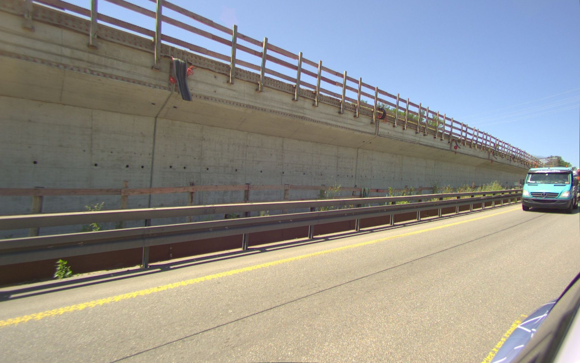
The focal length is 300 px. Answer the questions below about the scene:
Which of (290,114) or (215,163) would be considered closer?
(215,163)

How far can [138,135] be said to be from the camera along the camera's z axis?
8.49m

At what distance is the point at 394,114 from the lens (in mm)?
15812

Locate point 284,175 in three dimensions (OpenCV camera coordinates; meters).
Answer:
(-0.08, -0.10, 12.15)

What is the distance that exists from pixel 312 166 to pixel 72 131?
8.71 metres

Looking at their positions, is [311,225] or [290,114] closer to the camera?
[311,225]

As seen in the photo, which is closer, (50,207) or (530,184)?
(50,207)

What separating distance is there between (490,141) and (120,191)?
2980cm

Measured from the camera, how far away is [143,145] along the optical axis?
8574 millimetres

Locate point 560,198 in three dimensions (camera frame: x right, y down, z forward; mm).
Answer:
(13265, 974, 14521)

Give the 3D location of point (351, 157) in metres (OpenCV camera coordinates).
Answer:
(3.31, -1.01, 15.13)

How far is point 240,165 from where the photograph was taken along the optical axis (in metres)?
10.8

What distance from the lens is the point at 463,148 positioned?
2286 cm

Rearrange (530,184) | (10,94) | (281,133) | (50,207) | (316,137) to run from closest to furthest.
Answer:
(10,94) → (50,207) → (281,133) → (316,137) → (530,184)

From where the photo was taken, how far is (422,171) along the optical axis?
20566 millimetres

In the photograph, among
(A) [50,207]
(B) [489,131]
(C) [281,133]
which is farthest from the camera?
(B) [489,131]

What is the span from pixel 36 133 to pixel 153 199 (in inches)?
122

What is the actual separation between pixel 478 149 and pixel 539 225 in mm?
17092

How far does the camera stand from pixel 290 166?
12.4 meters

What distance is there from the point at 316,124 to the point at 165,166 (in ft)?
19.4

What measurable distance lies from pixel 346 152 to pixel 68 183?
1124 cm

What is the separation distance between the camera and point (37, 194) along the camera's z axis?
5853 mm

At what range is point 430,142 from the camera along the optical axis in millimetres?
18889
